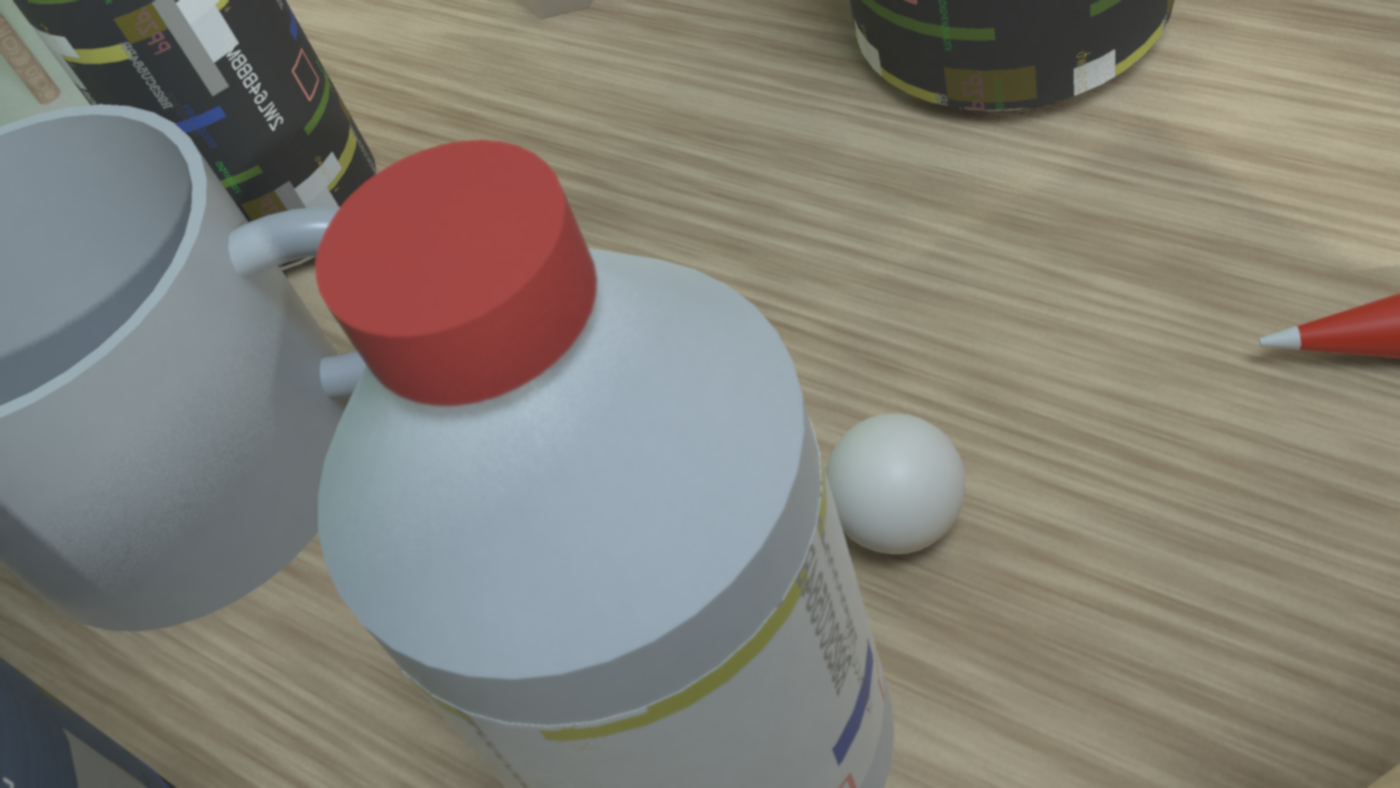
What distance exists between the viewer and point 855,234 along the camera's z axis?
342 millimetres

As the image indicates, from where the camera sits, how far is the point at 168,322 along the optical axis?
0.272 metres

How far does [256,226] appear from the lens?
11.33 inches

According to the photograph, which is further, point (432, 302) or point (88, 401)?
point (88, 401)

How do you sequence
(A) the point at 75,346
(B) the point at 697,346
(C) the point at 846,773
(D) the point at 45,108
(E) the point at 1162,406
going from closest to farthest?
(B) the point at 697,346 → (C) the point at 846,773 → (E) the point at 1162,406 → (A) the point at 75,346 → (D) the point at 45,108

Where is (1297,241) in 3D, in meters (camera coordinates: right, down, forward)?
(0.130, -0.033, 0.311)

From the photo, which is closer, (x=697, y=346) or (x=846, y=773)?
(x=697, y=346)

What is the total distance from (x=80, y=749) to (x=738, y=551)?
11.0cm

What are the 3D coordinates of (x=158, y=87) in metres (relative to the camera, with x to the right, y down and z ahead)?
(-0.123, -0.070, 0.326)

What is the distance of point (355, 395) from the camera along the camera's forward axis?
0.190 metres

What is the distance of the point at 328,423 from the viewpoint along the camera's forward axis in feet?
1.060

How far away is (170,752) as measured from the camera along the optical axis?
299 mm

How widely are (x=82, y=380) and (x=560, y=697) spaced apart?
132 mm

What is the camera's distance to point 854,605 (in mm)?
225

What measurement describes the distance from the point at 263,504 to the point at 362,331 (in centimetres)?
16.5

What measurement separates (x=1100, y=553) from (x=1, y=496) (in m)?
0.212

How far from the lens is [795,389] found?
0.631 feet
